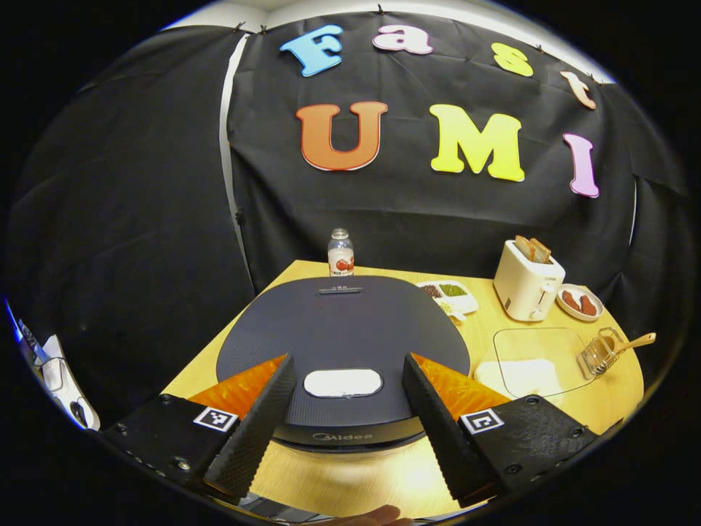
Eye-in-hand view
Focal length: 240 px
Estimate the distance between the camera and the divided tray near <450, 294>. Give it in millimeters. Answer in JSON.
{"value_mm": 594}
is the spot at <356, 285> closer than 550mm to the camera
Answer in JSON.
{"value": true}
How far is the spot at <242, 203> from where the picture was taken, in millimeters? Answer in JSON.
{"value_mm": 833}
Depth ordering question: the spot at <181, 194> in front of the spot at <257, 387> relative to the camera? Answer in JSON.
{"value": false}
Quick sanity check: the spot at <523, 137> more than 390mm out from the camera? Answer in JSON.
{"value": true}
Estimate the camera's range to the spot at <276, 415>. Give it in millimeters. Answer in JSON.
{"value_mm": 95}
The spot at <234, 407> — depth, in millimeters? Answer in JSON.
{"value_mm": 78}
